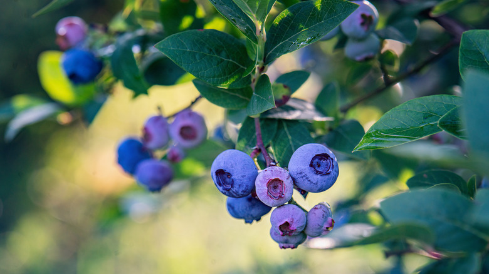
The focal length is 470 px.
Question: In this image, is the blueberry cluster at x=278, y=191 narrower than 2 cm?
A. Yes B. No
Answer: B.

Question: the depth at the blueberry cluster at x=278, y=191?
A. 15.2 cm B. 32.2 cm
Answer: A.

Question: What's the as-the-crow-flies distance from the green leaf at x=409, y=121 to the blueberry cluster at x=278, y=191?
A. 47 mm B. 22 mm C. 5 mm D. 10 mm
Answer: A.

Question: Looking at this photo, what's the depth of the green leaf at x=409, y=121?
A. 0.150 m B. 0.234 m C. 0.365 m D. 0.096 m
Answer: A.

